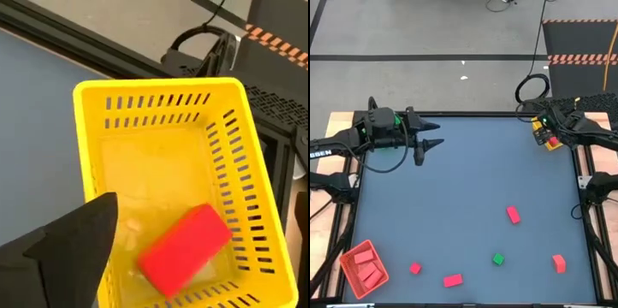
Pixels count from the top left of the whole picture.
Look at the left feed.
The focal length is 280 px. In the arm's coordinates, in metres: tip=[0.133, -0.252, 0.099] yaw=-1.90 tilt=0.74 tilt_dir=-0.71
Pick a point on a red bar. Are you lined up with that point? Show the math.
Red bar: at (185, 249)
Spot straight below the gripper: (147, 222)
Gap right in the picture ≈ 0.020 m
Gap up in the picture ≈ -0.019 m
Picture right, in the arm's axes = (cos(yaw), sin(yaw)) = (cos(-1.90), sin(-1.90)) = (-0.323, -0.946)
Picture up, in the arm's axes = (-sin(yaw), cos(yaw)) = (0.946, -0.323)
Move = gap right × picture right + gap up × picture up = 0.020 × (-0.323, -0.946) + (-0.019) × (0.946, -0.323) = (-0.024, -0.013) m
New position = tip + move = (0.133, -0.252) + (-0.024, -0.013) = (0.109, -0.265) m
Distance to move = √((-0.024)² + (-0.013)²) = 0.027 m
Lined up (within 0.02 m)? 0.027 ≥ 0.02, so no
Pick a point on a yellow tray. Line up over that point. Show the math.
Yellow tray: at (178, 190)
Spot straight below the gripper: (147, 222)
Gap right in the picture ≈ 0.023 m
Gap up in the picture ≈ 0.025 m
Picture right, in the arm's axes = (cos(yaw), sin(yaw)) = (cos(-1.90), sin(-1.90)) = (-0.323, -0.946)
Picture up, in the arm's axes = (-sin(yaw), cos(yaw)) = (0.946, -0.323)
Move = gap right × picture right + gap up × picture up = 0.023 × (-0.323, -0.946) + 0.025 × (0.946, -0.323) = (0.016, -0.030) m
New position = tip + move = (0.133, -0.252) + (0.016, -0.030) = (0.149, -0.282) m
Distance to move = √(0.016² + (-0.030)²) = 0.034 m
Already lined up (within 0.02 m)? 0.034 ≥ 0.02, so no
